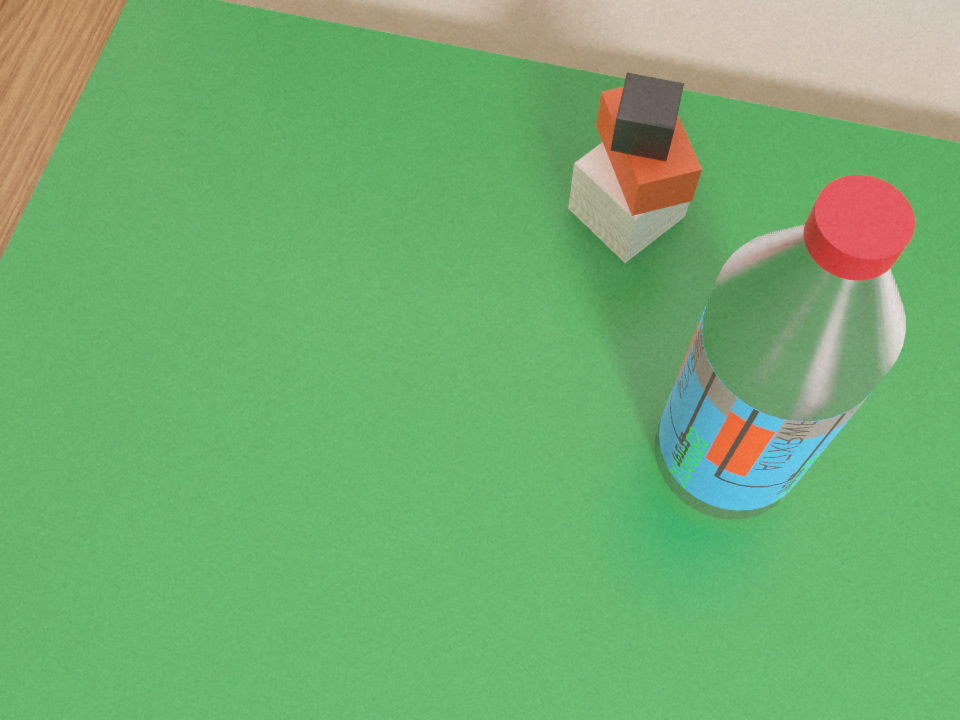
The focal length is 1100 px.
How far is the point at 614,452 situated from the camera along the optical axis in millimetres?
520

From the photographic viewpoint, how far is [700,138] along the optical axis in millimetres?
595

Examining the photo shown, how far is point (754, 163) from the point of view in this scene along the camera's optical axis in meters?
0.588

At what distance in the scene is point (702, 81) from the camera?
2.296ft

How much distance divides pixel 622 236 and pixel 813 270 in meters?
0.203

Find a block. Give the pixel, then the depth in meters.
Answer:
(647, 116), 0.484 meters

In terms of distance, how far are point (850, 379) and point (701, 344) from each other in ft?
0.193

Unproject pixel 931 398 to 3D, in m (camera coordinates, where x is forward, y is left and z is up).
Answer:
(0.531, -0.218, -0.019)

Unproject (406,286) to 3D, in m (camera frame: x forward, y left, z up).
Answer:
(0.557, 0.037, 0.037)

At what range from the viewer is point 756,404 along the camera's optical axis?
0.393m

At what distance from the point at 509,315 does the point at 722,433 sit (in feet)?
0.507

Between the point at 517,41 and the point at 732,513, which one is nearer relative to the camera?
the point at 732,513

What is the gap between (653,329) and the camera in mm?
547

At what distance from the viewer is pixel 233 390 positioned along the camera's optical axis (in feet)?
1.750

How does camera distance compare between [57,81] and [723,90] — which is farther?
[57,81]

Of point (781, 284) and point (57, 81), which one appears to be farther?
point (57, 81)

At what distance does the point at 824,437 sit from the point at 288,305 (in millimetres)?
270

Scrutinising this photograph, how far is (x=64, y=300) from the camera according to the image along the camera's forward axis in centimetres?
55.4
